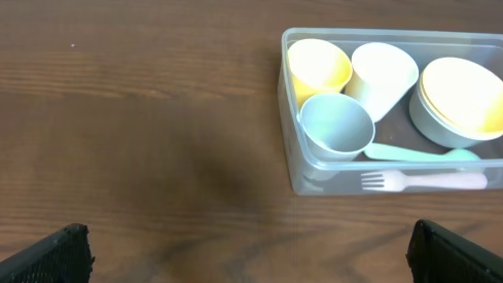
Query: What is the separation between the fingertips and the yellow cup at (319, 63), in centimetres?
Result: roughly 34.9 cm
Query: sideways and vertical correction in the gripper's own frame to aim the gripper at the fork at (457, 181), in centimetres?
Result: right 24.6 cm; down 15.6 cm
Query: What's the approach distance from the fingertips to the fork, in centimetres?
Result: roughly 25.0 cm
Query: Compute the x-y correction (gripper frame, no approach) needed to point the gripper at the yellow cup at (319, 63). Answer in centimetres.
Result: right 9.0 cm; down 4.0 cm
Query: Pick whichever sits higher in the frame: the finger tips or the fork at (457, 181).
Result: the fork at (457, 181)
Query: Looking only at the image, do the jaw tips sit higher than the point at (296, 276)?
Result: yes
